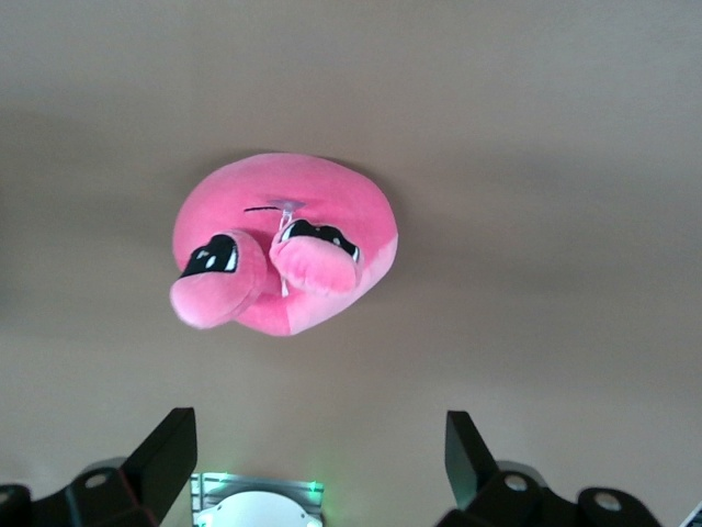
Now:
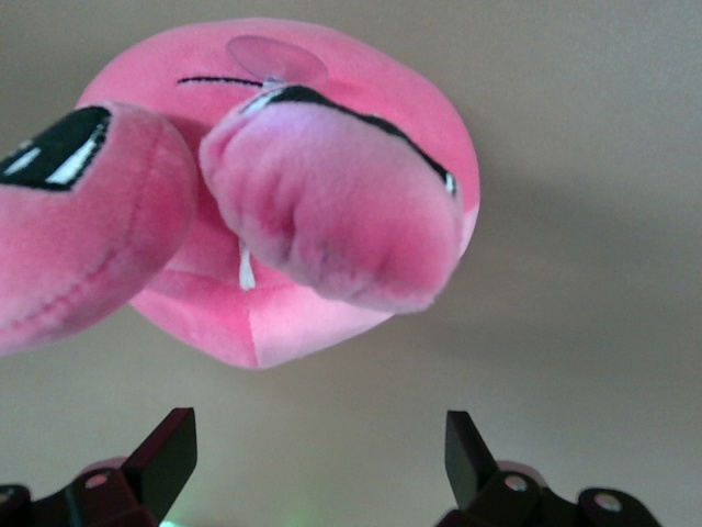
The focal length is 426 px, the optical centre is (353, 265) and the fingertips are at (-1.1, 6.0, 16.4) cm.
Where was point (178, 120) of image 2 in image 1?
[251, 231]
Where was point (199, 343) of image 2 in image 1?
[259, 325]
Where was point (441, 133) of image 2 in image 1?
[367, 208]
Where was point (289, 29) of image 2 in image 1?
[287, 174]
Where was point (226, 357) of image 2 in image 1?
[274, 330]
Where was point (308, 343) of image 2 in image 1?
[313, 318]
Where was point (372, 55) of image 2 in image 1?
[326, 177]
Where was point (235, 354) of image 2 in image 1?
[279, 328]
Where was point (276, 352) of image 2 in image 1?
[299, 325]
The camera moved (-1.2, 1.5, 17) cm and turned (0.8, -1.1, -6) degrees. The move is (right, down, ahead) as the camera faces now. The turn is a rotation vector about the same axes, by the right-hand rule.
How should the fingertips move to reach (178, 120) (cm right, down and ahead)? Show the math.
Match in image 1: (251, 231)
Lens distortion: small
Corrected for the turn = (251, 231) rotated by (-0.8, 1.1, 6) degrees = (263, 227)
Shift in y = 227 - 120 = 107 px
Pixels from centre = 227 - 265 = -38 px
Depth = (focal length * move down - pixels from centre * move ahead) / shift = (426 * 1.5 - (-38) * 17) / 107 = (639 - (-646)) / 107 = 1285 / 107 = 12.0 cm
Right of the camera = (x - centre x) * depth / focal length = (178 - 353) * 12.0 / 426 = -4.9 cm
Down from the camera = (y - centre y) * depth / focal length = (120 - 265) * 12.0 / 426 = -4.1 cm
Offset = (right, down, depth) - fingertips = (-4.9, -4.1, 12.0) - (-1.1, 6.0, 16.4) = (-3.8, -10.1, -4.4) cm
Would closing now pinch that exact spot? no
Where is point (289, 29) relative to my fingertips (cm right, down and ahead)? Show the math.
Match in image 1: (287, 174)
Lens distortion: small
Corrected for the turn = (287, 174) rotated by (-0.8, 1.1, 6) degrees = (305, 174)
Shift in y = 174 - 29 = 145 px
Pixels from centre = 174 - 265 = -91 px
Depth = (focal length * move down - pixels from centre * move ahead) / shift = (426 * 1.5 - (-91) * 17) / 145 = (639 - (-1547)) / 145 = 2186 / 145 = 15.1 cm
Right of the camera = (x - centre x) * depth / focal length = (289 - 353) * 15.1 / 426 = -2.3 cm
Down from the camera = (y - centre y) * depth / focal length = (29 - 265) * 15.1 / 426 = -8.4 cm
Offset = (right, down, depth) - fingertips = (-2.3, -8.4, 15.1) - (-1.1, 6.0, 16.4) = (-1.2, -14.4, -1.3) cm
Would closing now pinch that exact spot? no
